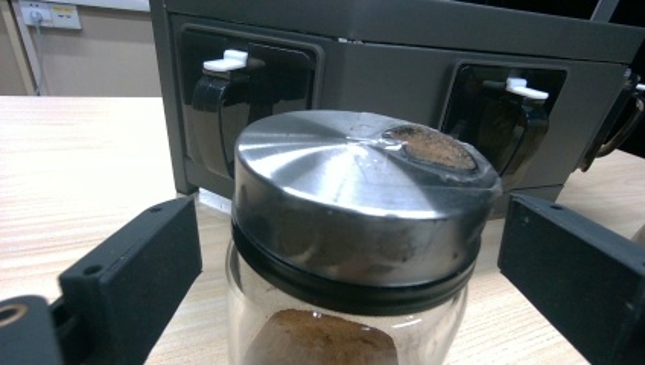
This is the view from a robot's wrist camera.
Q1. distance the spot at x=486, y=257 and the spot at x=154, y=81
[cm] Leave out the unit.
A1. 170.4

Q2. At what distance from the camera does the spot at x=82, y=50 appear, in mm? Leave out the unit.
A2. 1404

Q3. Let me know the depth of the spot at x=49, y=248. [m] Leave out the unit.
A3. 0.196

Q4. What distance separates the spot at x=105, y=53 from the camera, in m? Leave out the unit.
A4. 1.441

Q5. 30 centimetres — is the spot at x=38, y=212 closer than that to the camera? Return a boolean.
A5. true

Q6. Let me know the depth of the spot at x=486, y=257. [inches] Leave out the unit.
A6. 8.8

